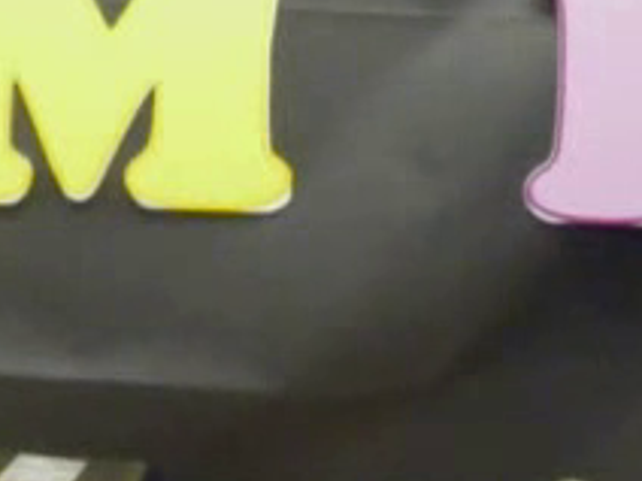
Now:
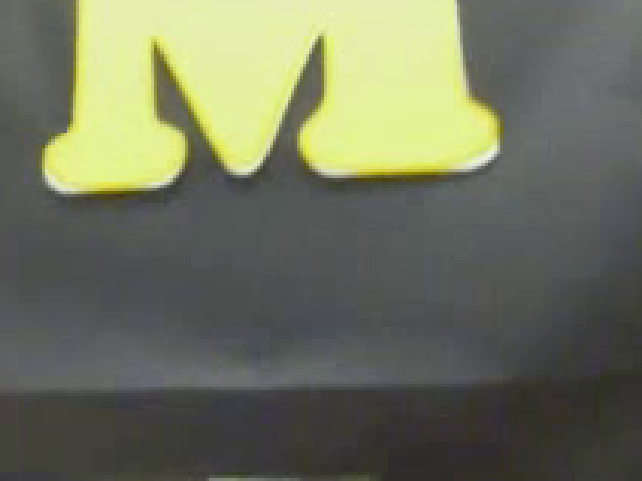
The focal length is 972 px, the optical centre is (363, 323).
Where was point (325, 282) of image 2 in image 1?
[138, 296]
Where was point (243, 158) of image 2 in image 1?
[79, 187]
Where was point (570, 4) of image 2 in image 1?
[368, 76]
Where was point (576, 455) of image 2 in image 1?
[333, 456]
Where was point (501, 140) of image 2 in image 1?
[293, 189]
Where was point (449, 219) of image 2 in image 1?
[244, 252]
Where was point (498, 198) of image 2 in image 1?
[286, 238]
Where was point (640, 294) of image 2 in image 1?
[396, 326]
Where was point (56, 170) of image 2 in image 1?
out of view
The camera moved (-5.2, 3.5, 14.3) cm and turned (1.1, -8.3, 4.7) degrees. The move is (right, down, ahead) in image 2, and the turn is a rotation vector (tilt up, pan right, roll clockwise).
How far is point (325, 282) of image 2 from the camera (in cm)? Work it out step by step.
Same point in image 1: (138, 296)
Lens distortion: small
Corrected for the turn = (138, 296) rotated by (-1.1, 8.3, -4.7) degrees = (282, 327)
Disparity in y = 327 - 282 = 45 px
Pixels from centre = 327 - 323 = 4 px
Depth = (focal length · move down - pixels from centre · move ahead) / disparity = (972 · 3.5 - 4 · 14.3) / 45 = (3402 - 57.2) / 45 = 3344.8 / 45 = 74.3 cm
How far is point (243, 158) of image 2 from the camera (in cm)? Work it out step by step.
Same point in image 1: (79, 187)
Lens distortion: too large to triangulate
Depth ≈ 72.4 cm
